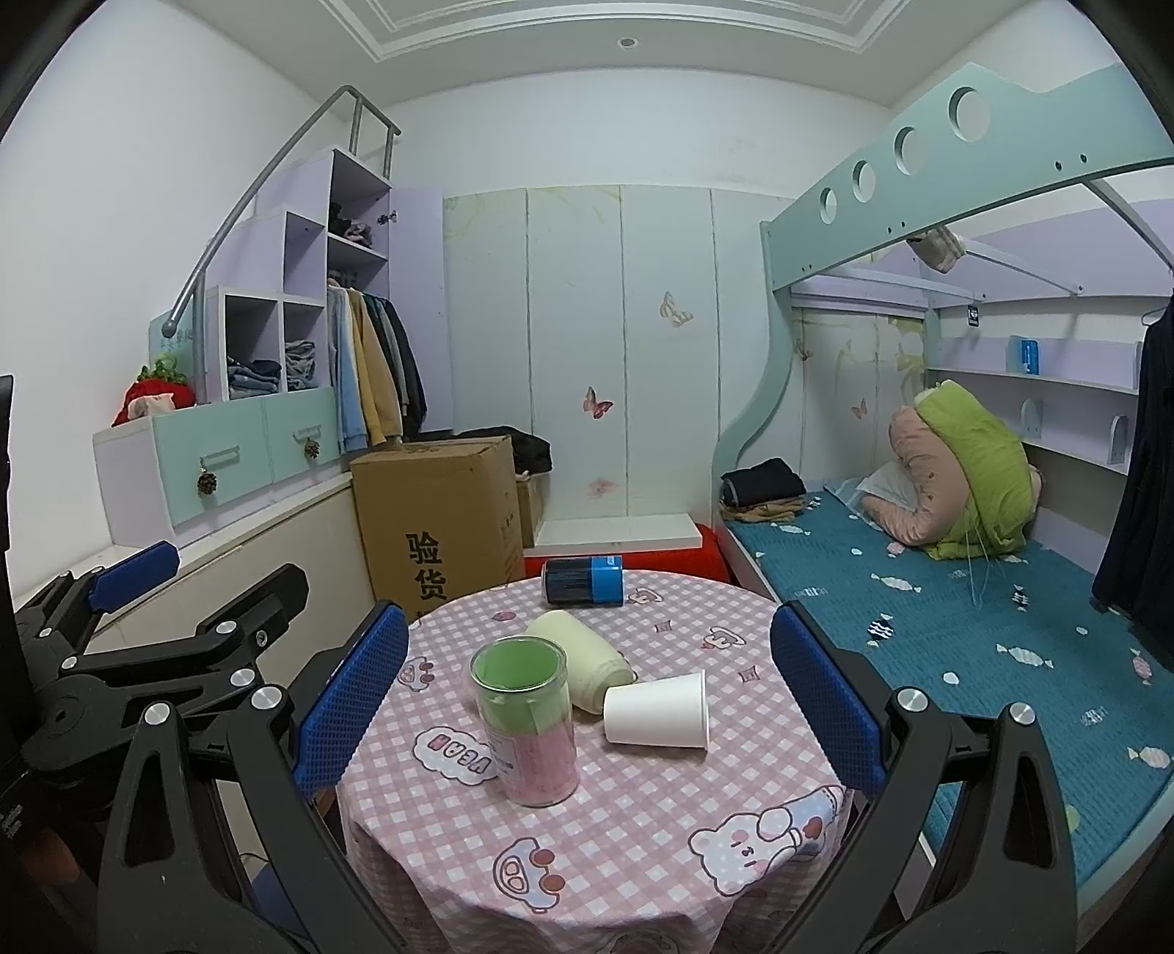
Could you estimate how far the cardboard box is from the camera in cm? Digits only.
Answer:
123.0
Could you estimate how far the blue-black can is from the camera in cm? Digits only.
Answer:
60.2
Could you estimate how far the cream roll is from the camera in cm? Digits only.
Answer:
40.2
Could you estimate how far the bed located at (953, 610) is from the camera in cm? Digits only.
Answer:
86.1
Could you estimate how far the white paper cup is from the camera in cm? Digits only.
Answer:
33.1
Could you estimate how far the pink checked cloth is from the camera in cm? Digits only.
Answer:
26.8
